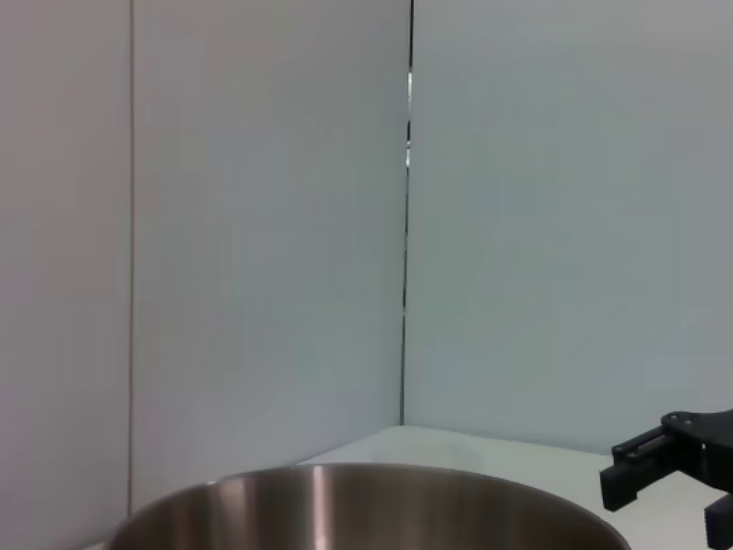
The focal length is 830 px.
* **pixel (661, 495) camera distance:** 75.7 cm
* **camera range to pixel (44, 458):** 57.9 cm
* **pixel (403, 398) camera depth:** 104.2 cm
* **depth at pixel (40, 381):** 57.3 cm
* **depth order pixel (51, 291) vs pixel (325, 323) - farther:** Pixel (325, 323)
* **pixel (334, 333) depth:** 89.2 cm
